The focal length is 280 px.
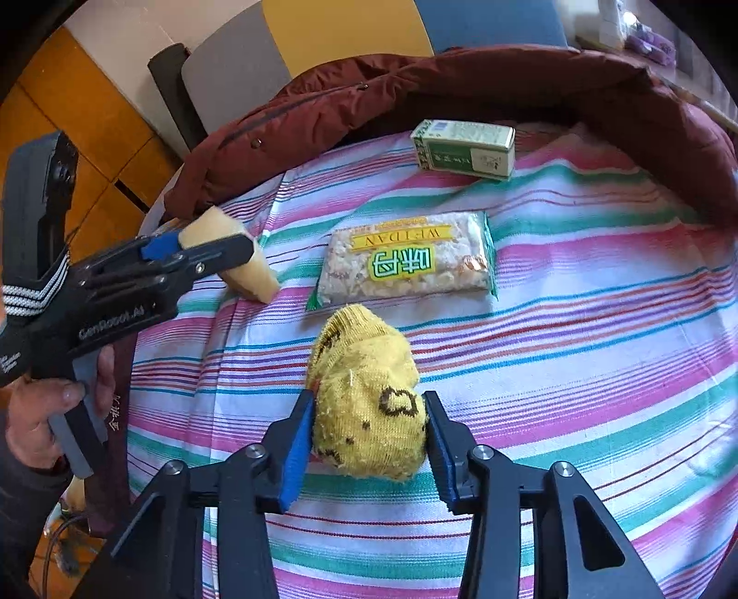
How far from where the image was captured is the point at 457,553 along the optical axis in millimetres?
94

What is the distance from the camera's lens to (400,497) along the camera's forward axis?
0.379 ft

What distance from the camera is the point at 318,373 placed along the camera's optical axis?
0.389 ft

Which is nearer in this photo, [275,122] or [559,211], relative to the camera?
[559,211]

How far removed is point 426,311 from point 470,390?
49 millimetres

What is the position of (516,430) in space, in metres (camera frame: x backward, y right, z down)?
(-0.113, 0.069, 0.051)

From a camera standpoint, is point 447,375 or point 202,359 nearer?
point 447,375

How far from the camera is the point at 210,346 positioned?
202 mm

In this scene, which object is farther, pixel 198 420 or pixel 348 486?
pixel 198 420

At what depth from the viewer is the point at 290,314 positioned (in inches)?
7.12

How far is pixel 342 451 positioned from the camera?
0.301 feet

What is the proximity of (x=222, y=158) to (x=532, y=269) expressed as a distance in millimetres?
304

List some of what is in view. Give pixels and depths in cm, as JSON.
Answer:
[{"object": "striped cloth", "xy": [599, 322], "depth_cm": 11.6}, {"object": "yellow knitted sock", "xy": [369, 406], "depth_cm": 9.2}]

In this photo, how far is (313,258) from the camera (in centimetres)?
19.3

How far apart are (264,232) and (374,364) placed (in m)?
0.18

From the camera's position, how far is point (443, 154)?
0.564ft

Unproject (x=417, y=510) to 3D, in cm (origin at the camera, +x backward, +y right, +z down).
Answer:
(-11.0, 2.3, 8.8)

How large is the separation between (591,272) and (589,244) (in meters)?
0.02
